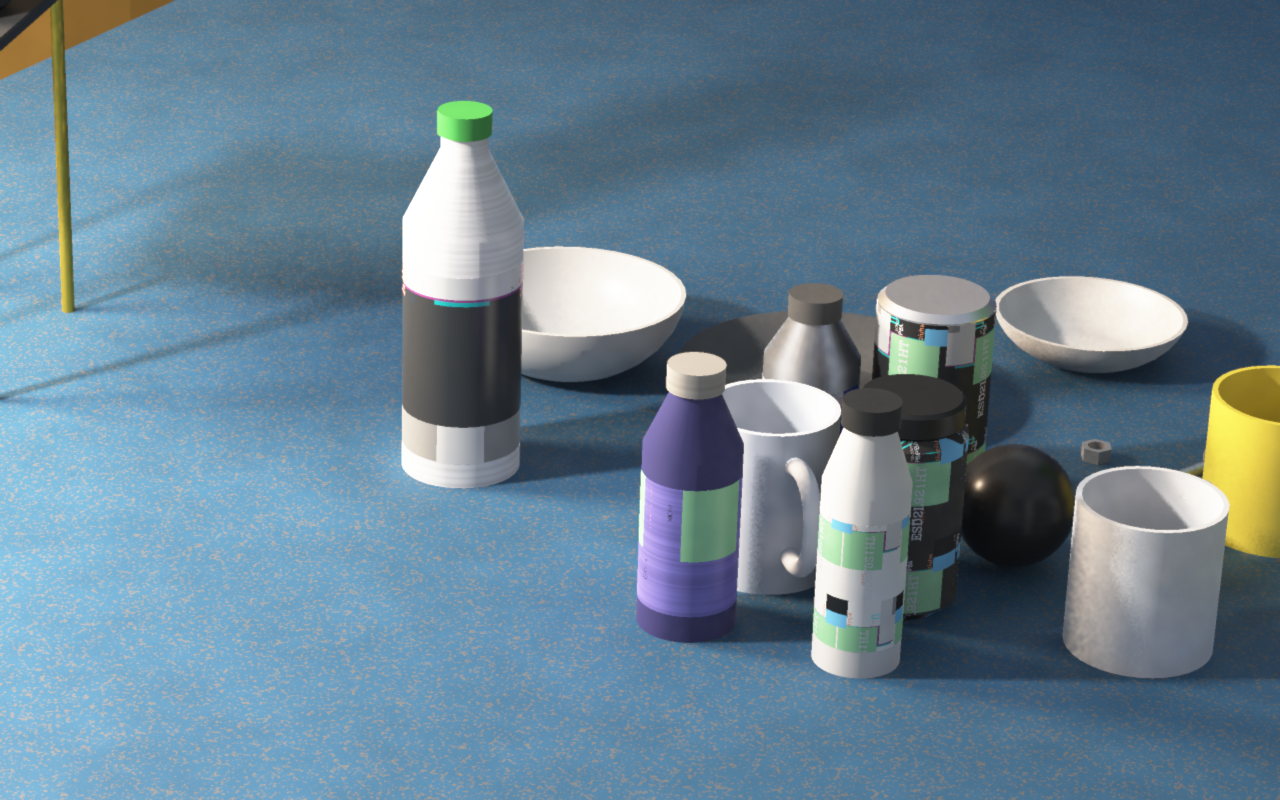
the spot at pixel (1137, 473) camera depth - 5.8 feet.
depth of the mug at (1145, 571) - 5.6 feet.
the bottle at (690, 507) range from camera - 5.7 feet.
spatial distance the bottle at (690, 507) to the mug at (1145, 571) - 0.8 feet.
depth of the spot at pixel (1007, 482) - 6.0 feet.
